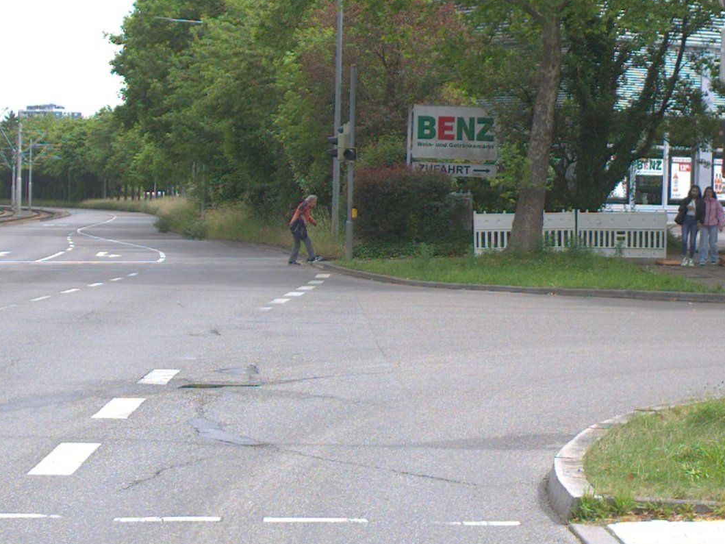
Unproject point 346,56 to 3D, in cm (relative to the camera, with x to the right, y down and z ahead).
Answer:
(-42, -570, 6248)

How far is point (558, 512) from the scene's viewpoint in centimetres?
1178

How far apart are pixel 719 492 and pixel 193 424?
16.3 feet

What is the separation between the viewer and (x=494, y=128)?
5521cm

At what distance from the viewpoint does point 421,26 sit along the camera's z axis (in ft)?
190

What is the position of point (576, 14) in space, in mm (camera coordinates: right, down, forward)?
(4063, -4871, 44651)

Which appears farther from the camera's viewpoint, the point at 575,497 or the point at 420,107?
the point at 420,107

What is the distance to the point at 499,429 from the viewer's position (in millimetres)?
15558

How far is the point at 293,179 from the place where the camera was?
75157 mm

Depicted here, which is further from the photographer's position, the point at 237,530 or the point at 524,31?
the point at 524,31

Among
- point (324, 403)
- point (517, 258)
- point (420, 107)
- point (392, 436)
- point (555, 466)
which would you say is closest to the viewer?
point (555, 466)

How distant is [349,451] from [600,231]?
3561cm

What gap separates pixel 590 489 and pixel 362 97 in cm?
4756

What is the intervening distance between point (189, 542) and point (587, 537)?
6.09 ft

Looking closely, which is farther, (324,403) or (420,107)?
(420,107)

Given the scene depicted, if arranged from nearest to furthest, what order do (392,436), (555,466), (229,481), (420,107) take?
(229,481), (555,466), (392,436), (420,107)

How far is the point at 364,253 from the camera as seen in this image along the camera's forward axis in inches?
1926

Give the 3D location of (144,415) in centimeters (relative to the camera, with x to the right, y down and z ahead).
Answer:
(-148, 97, 1597)

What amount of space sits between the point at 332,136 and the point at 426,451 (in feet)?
148

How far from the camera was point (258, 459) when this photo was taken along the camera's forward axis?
13736mm

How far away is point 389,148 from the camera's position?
5584 cm

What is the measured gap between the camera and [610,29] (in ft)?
166

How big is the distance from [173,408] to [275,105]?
2109 inches
